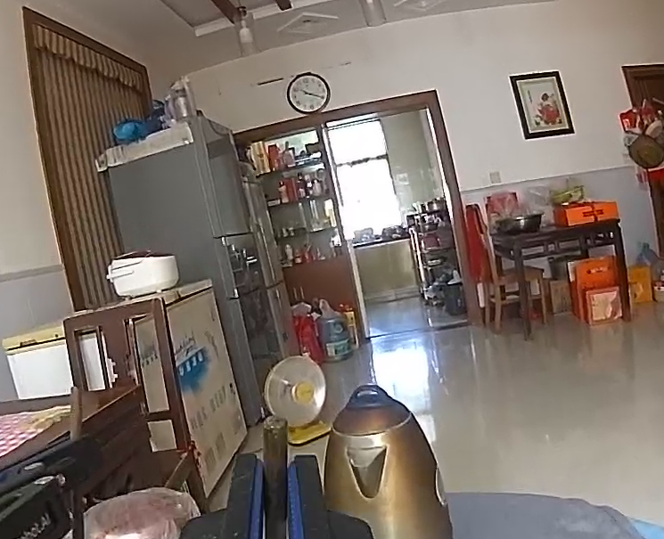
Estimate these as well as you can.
- distance from pixel (x=224, y=382) to pixel (x=221, y=251)?
A: 0.7 metres
B: 2.1 metres
C: 1.3 metres
- A
- Tell me if pixel (x=135, y=139) is nearer to the camera than 6 metres.
A: No
B: Yes
- B
- Which of these is closer to the viewer: pixel (x=260, y=241) or pixel (x=556, y=487)?
A: pixel (x=260, y=241)
B: pixel (x=556, y=487)
- B
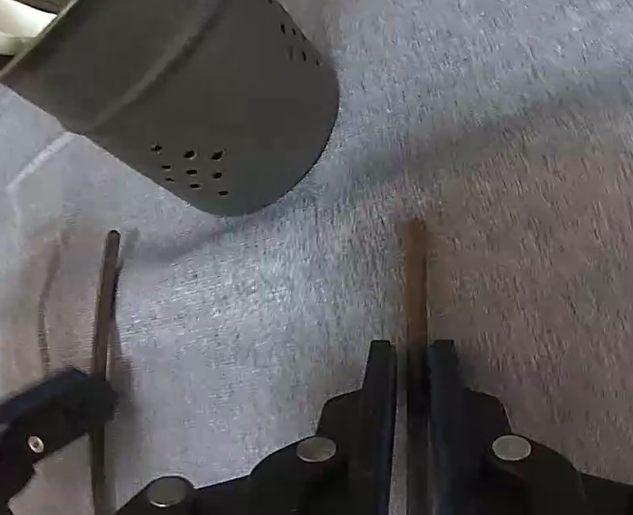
- distance from pixel (x=59, y=308) to pixel (x=494, y=98)? A rough figure will do.
- 0.2 metres
- Tell me if pixel (x=550, y=269) is nearer to the camera than 0.16 metres.
A: Yes
B: No
- A
- Which of these is closer to the viewer: pixel (x=59, y=308) or pixel (x=445, y=207)?
A: pixel (x=445, y=207)
B: pixel (x=59, y=308)
- A
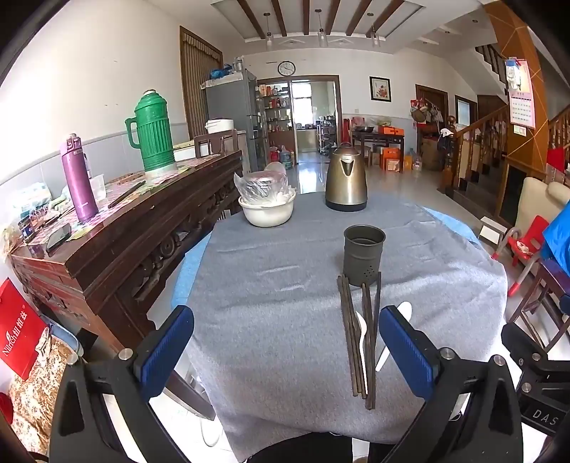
- distance from pixel (x=195, y=249) to pixel (x=315, y=180)?
A: 6.6 metres
B: 14.5 metres
C: 3.0 metres
- C
- Tell me if pixel (x=195, y=249) is nearer to the camera than 0.26 metres.
A: Yes
B: No
- B
- Which of these is closer to the viewer: pixel (x=315, y=180) or pixel (x=398, y=339)?
A: pixel (x=398, y=339)
B: pixel (x=315, y=180)
- A
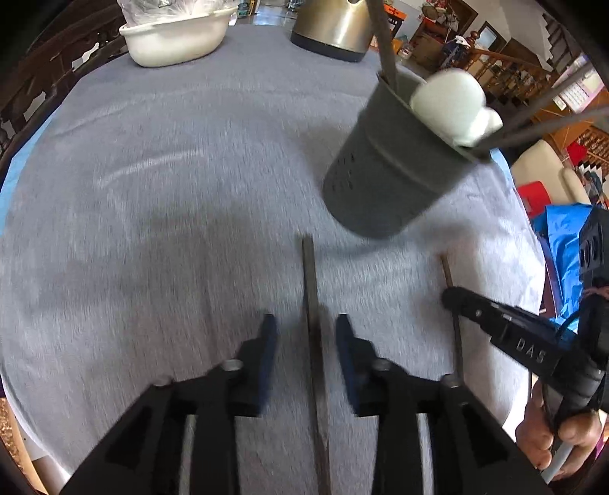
- distance from pixel (x=486, y=378) to pixel (x=437, y=128)? A rough figure will do.
- 0.2 metres
- Tell me if pixel (x=286, y=234) is nearer to the camera than 0.09 metres.
A: Yes
B: No
- B
- Which of these is closer to the viewer: pixel (x=126, y=130) or pixel (x=437, y=128)?
A: pixel (x=126, y=130)
B: pixel (x=437, y=128)
- B
